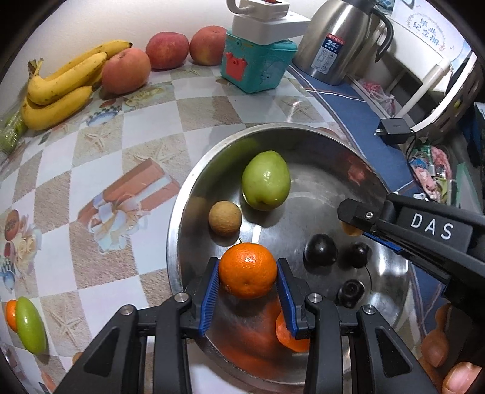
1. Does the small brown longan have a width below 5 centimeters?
yes
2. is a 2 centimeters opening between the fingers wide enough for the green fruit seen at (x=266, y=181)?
no
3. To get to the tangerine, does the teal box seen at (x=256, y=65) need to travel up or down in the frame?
down
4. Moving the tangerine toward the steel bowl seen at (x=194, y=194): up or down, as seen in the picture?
up
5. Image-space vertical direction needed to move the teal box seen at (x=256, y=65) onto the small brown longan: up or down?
down
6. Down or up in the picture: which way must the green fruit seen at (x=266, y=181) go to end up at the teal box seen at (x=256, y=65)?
up
